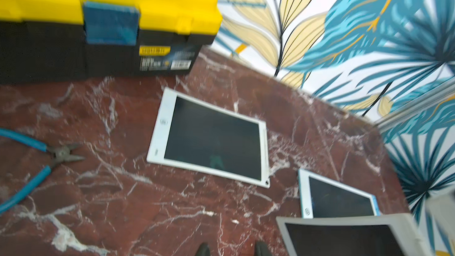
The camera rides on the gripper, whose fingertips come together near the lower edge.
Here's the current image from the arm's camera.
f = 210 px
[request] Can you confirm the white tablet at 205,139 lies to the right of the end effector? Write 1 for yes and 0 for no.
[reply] 0
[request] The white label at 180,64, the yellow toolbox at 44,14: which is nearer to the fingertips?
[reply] The yellow toolbox
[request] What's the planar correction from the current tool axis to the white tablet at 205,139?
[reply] 5.4 centimeters to the left, 11.3 centimeters down
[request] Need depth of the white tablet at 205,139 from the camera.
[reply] 42.1 centimeters
